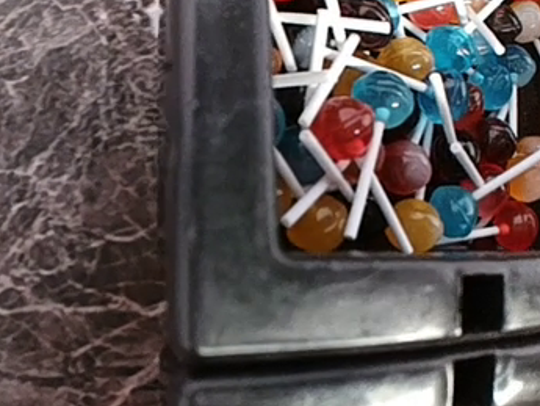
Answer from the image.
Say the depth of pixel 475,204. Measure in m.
0.143m
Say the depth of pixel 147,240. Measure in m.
0.128m
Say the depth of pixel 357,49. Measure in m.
0.137m
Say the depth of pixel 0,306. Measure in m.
0.115m
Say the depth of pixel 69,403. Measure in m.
0.119m
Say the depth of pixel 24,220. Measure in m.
0.118m
